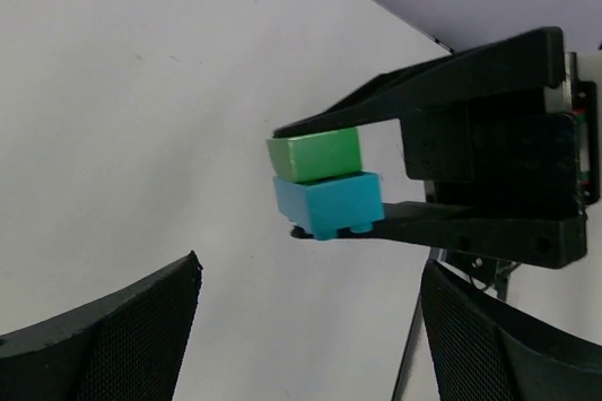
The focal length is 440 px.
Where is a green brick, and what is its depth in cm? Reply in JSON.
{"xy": [307, 158], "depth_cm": 18.5}
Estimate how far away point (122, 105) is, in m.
0.453
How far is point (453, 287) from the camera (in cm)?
11.5
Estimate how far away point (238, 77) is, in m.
0.518
